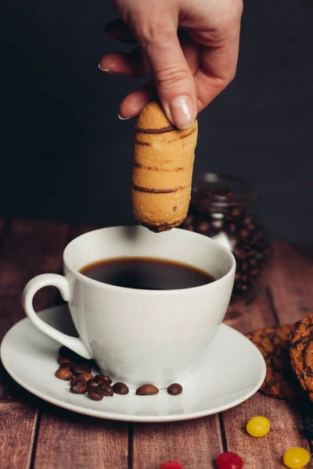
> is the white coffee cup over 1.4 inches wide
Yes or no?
Yes
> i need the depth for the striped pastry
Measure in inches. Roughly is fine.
Approximately 21 inches
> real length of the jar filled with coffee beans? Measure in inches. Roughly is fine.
Approximately 3 inches
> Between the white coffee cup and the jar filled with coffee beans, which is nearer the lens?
The white coffee cup
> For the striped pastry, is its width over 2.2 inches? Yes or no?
No
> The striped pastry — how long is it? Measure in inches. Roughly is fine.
Approximately 3 inches
